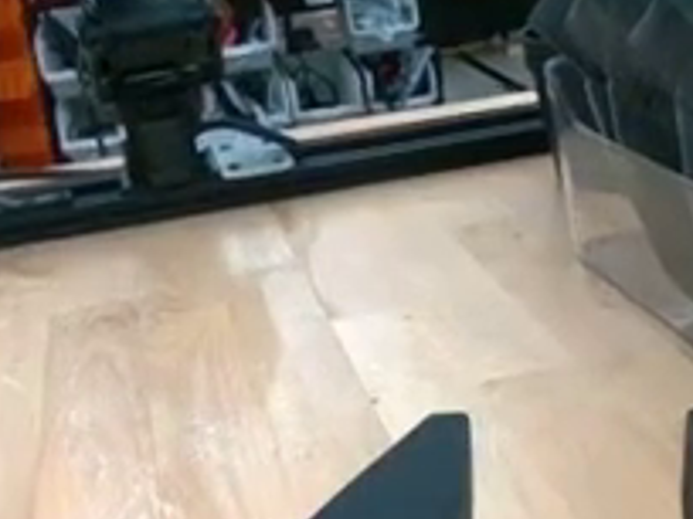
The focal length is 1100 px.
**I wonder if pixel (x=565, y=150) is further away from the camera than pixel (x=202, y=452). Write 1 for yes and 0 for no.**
1

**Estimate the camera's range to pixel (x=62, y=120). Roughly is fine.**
About 252 cm from the camera.

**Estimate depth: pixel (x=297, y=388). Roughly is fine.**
Looks like 51 cm.

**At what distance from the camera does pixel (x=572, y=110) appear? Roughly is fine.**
Estimated at 55 cm.

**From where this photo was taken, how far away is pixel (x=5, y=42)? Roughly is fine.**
286 cm or so.

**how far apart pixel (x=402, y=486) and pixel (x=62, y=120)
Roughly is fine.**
Roughly 254 cm in a straight line.

